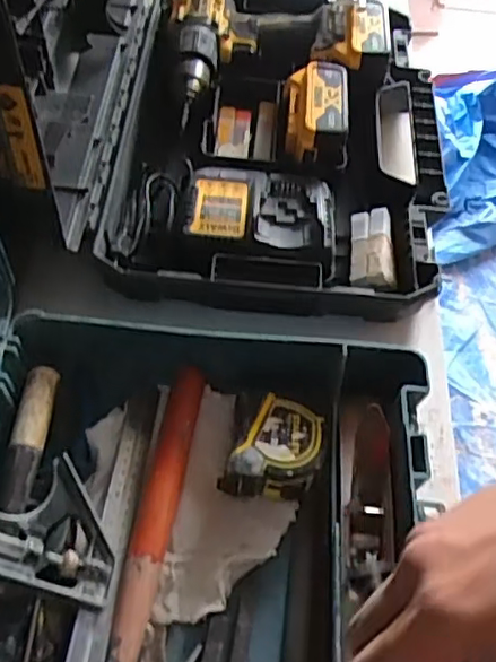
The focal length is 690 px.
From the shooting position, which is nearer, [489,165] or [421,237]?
[421,237]

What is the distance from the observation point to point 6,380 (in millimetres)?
541

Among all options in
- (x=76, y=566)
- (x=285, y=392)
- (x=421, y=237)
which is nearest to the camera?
(x=76, y=566)

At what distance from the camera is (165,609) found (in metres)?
0.529

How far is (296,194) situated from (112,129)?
200mm

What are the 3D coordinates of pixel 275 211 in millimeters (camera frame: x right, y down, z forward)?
(26, -117, 662)

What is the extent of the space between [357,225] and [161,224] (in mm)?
199

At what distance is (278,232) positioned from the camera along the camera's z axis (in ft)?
2.104

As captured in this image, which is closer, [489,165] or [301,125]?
[301,125]

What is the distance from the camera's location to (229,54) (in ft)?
2.509

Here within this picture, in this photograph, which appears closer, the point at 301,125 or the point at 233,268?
the point at 233,268

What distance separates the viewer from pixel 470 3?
222.0cm

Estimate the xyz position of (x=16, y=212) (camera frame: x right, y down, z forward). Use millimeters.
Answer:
(-200, -104, 595)

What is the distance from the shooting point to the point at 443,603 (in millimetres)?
273

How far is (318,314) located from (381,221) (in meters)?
0.111

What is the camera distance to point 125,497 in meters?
0.555

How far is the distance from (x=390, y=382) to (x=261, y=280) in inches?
5.55

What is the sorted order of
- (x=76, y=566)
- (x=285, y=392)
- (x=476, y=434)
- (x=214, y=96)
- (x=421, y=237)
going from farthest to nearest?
1. (x=476, y=434)
2. (x=214, y=96)
3. (x=421, y=237)
4. (x=285, y=392)
5. (x=76, y=566)

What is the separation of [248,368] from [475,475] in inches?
38.90

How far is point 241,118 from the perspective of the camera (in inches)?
30.28

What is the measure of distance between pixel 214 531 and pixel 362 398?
0.532 feet

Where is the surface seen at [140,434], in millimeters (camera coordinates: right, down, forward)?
(-88, 83, 591)

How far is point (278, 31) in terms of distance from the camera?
777 millimetres
